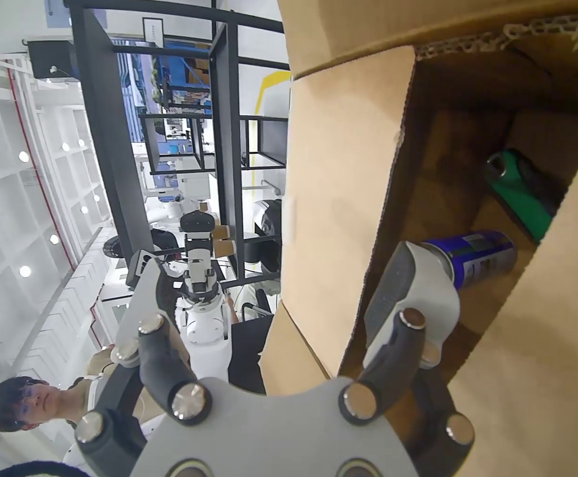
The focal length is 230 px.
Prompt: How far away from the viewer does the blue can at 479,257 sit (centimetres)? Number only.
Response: 15.0

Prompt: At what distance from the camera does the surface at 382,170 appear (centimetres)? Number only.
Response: 11.2

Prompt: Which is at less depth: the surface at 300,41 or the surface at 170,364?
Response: surface at 170,364

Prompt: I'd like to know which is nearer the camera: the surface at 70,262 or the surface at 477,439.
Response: surface at 477,439

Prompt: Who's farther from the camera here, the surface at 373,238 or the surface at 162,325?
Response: surface at 373,238

